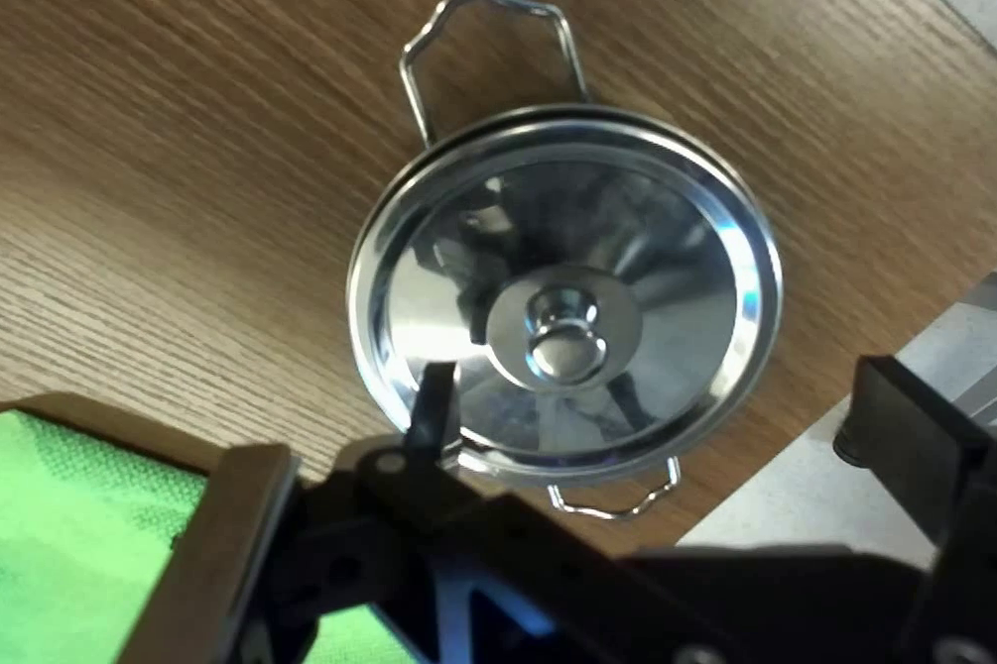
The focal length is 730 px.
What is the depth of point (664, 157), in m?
0.152
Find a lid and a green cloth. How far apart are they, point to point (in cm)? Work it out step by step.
Lid: pixel (563, 266), depth ~ 16.4 cm
Green cloth: pixel (44, 513), depth ~ 23.0 cm
Gap across the image ~ 17.8 cm
Depth gap = 23.0 - 16.4 = 6.6 cm
Total distance = sqrt(gap across the image**2 + depth gap**2) = sqrt(17.8**2 + 6.6**2) = 19.0 cm
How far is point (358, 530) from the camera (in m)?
0.111
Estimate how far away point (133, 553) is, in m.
0.238
